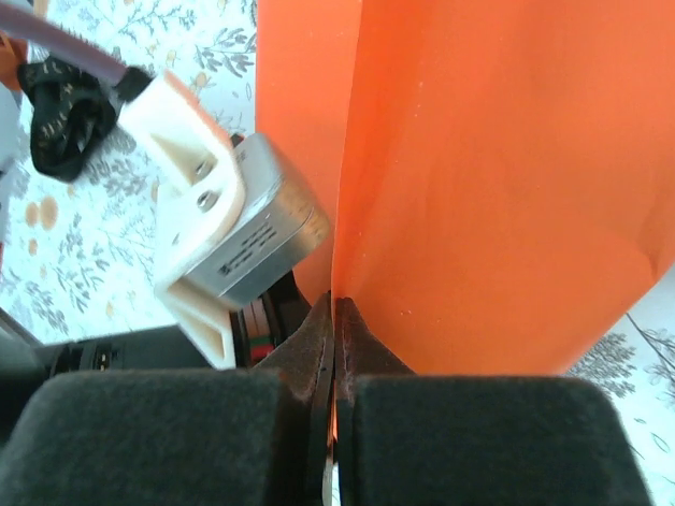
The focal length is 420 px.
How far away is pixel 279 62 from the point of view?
0.256 meters

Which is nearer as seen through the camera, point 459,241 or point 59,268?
point 459,241

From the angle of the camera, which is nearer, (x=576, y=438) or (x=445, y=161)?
(x=576, y=438)

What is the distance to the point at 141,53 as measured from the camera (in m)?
0.386

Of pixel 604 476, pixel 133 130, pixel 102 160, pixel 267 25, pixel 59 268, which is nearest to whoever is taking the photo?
pixel 604 476

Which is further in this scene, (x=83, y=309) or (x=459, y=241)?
(x=83, y=309)

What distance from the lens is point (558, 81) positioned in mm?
187

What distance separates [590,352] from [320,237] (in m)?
0.158

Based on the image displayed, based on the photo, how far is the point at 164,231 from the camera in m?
0.121

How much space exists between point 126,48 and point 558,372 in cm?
44.2

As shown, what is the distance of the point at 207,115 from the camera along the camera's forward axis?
0.135 metres

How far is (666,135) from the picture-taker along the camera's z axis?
0.586 ft

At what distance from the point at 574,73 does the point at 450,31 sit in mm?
58

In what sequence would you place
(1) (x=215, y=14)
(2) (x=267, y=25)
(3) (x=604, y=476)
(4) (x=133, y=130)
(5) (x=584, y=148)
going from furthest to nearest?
1. (1) (x=215, y=14)
2. (2) (x=267, y=25)
3. (5) (x=584, y=148)
4. (4) (x=133, y=130)
5. (3) (x=604, y=476)

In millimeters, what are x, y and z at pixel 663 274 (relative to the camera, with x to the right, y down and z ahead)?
(145, 10, 185)

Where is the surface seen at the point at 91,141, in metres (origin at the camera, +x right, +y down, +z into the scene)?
(-0.239, -0.109, 0.410)

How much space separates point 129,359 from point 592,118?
0.719 feet

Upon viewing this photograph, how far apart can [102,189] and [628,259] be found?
43.8 centimetres

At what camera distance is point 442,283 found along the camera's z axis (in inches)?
7.92

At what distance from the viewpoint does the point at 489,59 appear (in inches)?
7.52

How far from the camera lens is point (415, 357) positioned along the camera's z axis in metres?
0.196

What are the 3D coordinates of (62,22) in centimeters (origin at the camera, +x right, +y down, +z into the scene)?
(-29.9, -25.1, 45.8)

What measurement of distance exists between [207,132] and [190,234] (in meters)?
0.035
